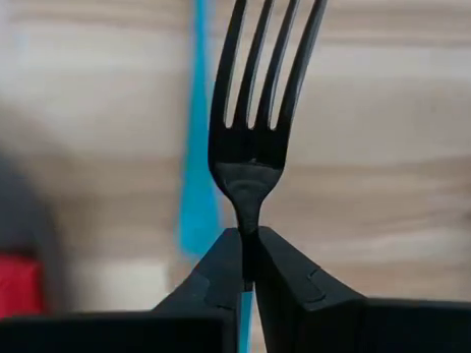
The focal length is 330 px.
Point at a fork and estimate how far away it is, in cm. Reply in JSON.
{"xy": [246, 151], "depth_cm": 10.3}
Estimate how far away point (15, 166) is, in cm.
13.9
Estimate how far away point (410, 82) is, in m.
0.139
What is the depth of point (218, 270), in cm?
7.3
